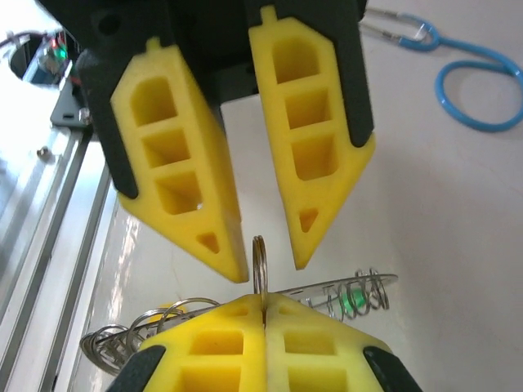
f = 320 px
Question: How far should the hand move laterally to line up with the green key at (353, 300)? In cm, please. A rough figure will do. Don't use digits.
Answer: Seven centimetres right.

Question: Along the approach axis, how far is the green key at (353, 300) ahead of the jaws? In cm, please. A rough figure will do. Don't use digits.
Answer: Twelve centimetres.

